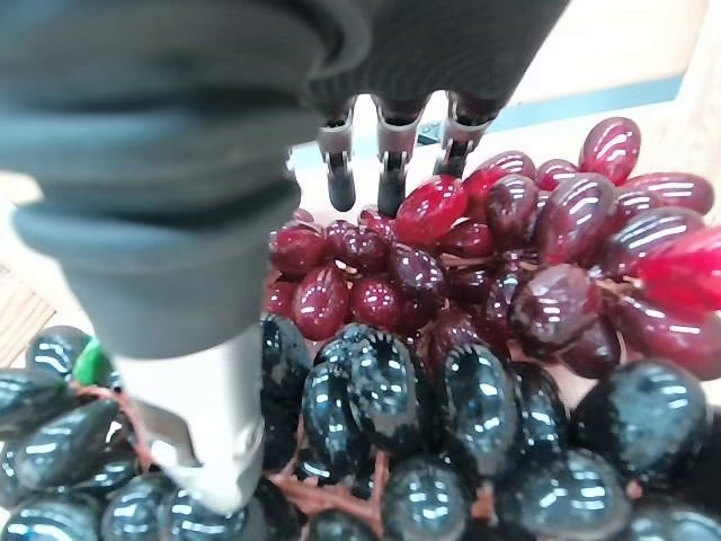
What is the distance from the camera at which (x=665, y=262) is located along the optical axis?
94 millimetres

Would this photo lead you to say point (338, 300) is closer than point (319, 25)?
No

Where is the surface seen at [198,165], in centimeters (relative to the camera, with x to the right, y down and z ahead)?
(-1.8, -1.6, 4.6)

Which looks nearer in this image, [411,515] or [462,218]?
[411,515]

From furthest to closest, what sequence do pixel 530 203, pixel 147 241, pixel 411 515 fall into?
pixel 530 203, pixel 411 515, pixel 147 241

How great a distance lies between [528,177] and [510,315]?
59 mm

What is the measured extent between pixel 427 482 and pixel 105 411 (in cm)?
9.1

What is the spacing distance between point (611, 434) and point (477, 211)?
0.251 feet

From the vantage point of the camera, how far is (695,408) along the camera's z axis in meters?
0.079

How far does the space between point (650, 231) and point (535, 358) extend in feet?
0.158

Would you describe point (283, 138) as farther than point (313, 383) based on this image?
No

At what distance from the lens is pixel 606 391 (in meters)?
0.088

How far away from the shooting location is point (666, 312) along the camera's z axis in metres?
0.096

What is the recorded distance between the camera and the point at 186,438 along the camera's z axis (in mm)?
70

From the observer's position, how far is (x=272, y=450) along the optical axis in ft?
0.314

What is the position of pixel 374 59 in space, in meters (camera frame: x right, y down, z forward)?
(0.005, -0.039, 0.061)

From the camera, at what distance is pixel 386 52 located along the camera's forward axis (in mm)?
60

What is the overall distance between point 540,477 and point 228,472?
68 mm

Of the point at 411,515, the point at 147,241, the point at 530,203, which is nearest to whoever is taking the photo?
the point at 147,241

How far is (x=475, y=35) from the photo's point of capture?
6.0 cm

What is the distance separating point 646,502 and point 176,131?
114 mm

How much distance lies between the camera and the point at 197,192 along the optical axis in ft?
0.157

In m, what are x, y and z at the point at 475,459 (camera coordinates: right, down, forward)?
(0.030, 0.040, 0.083)
